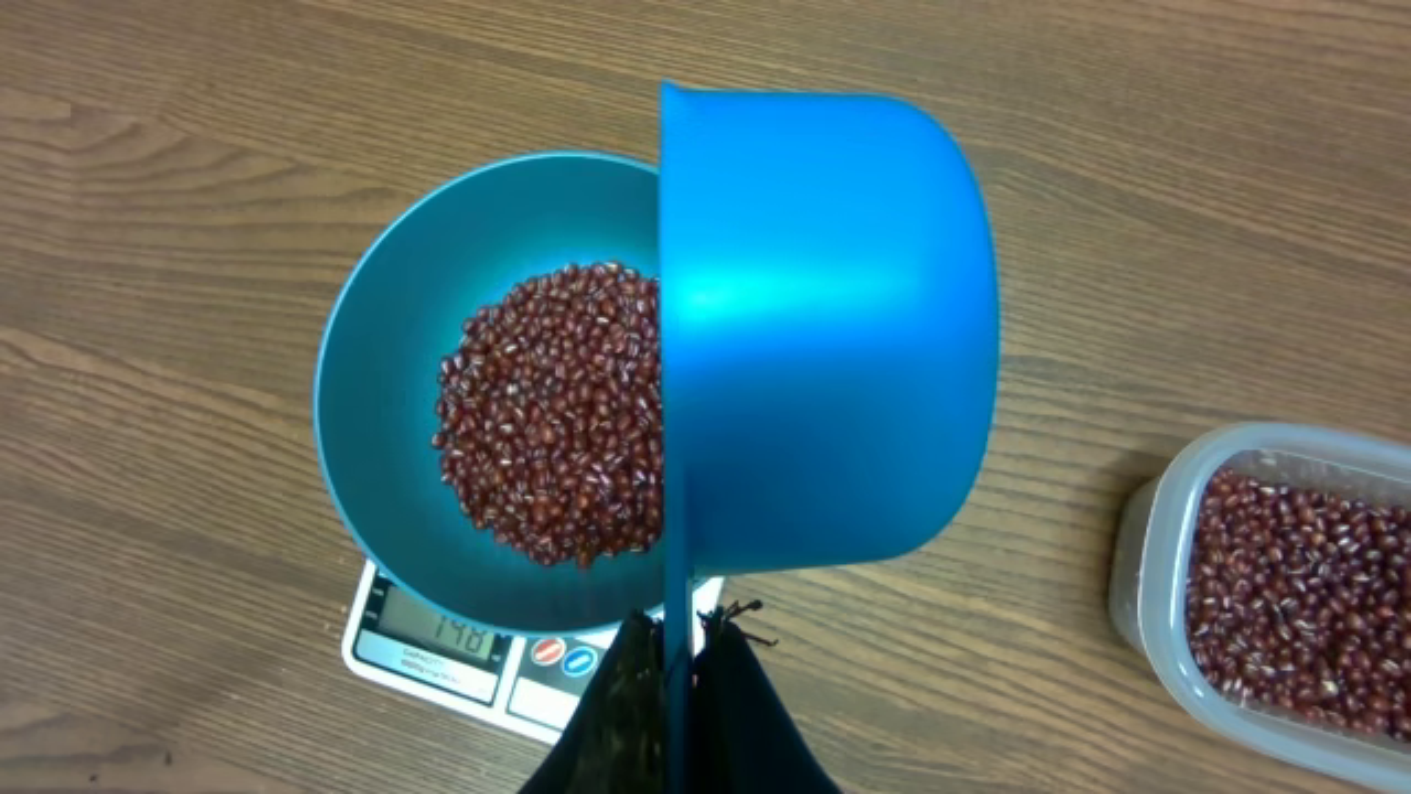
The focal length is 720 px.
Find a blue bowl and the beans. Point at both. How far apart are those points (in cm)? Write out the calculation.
Blue bowl: pixel (362, 378), depth ≈ 26.0 cm
Beans: pixel (552, 409), depth ≈ 28.1 cm
Difference in the image plane ≈ 6.6 cm
Depth difference = 28.1 - 26.0 = 2.1 cm
Total distance = √(difference in the image plane² + depth difference²) = √(6.6² + 2.1²) = 6.9 cm
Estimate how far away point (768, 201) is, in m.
0.088
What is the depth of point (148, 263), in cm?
36.1
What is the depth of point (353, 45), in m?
0.380
